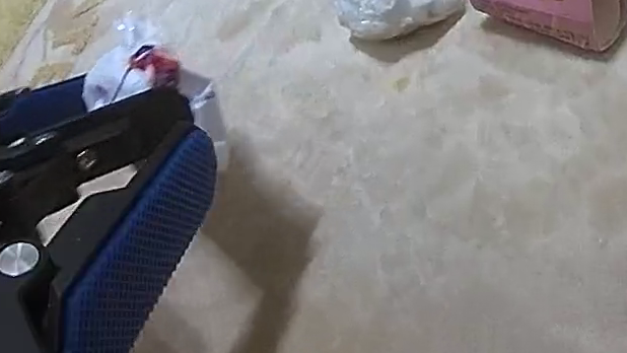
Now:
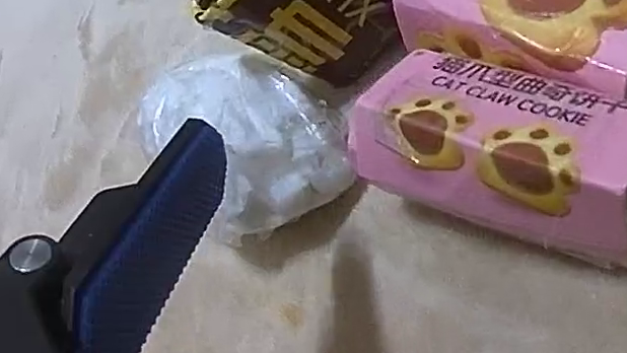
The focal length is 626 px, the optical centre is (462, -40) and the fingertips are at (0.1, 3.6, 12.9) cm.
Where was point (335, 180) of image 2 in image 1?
[446, 5]
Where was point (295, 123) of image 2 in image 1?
out of view
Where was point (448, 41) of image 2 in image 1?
out of view
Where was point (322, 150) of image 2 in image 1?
out of view
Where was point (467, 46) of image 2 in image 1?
out of view
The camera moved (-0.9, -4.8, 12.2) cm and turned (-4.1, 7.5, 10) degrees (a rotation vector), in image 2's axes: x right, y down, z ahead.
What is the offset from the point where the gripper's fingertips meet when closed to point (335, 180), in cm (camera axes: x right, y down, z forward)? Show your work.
Same point in image 1: (446, 5)
Lens distortion: noticeable, but triangulation still works here
With the camera's turn undone = (446, 5) rotated by (4.1, -7.5, -10) degrees = (368, -30)
Disparity in y = -30 - 180 = -210 px
Pixels from centre = -30 - (-40) = 10 px
Depth = (focal length * move down - pixels from centre * move ahead) / disparity = (626 * (-4.8) - 10 * 12.2) / (-210) = (-3004.8 - 122) / (-210) = -3126.8 / (-210) = 14.9 cm
Right of the camera: about -3.2 cm
Down from the camera: about 5.6 cm
Offset = (right, down, depth) - fingertips = (-3.2, 5.6, 14.9) - (0.1, 3.6, 12.9) = (-3.3, 2.0, 2.0) cm
Between the fingers? no
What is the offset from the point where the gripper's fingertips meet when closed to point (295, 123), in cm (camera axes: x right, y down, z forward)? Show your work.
Same point in image 1: out of view, so can't triangulate
Depth: about 14.2 cm
Right of the camera: about -4.0 cm
Down from the camera: about 3.9 cm
Offset = (right, down, depth) - fingertips = (-4.0, 3.9, 14.2) - (0.1, 3.6, 12.9) = (-4.1, 0.3, 1.3) cm
Between the fingers? maybe
